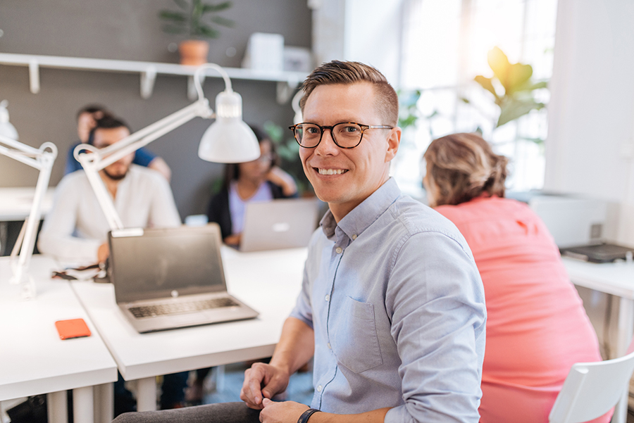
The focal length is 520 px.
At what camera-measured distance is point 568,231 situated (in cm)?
257

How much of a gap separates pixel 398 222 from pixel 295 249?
1604mm

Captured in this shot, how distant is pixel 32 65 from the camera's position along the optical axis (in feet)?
11.7

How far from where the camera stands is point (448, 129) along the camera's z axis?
159 inches

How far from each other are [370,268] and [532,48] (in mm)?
2900

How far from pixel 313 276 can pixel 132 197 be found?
172cm

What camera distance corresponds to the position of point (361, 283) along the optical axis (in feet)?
3.45

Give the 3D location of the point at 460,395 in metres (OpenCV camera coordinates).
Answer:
(0.23, 0.30, 0.84)

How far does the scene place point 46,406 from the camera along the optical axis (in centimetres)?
127

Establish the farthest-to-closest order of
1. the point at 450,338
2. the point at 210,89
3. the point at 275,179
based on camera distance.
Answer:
the point at 210,89 → the point at 275,179 → the point at 450,338

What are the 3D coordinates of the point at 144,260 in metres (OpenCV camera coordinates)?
(-0.56, 0.16, 1.68)

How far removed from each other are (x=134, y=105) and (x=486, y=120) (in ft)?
8.86

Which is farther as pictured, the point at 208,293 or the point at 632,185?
the point at 632,185

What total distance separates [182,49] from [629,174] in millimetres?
3189

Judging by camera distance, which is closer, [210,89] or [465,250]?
[465,250]

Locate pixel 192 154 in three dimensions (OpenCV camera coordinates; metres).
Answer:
(-1.05, -0.48, 4.40)

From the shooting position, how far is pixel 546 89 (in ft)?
10.4

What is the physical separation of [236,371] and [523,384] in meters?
1.87

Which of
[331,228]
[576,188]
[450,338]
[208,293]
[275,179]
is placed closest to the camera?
[450,338]

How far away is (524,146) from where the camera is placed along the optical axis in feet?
11.4

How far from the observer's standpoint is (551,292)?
1.48m

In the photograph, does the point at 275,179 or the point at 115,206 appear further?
the point at 275,179

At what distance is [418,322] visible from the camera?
883mm
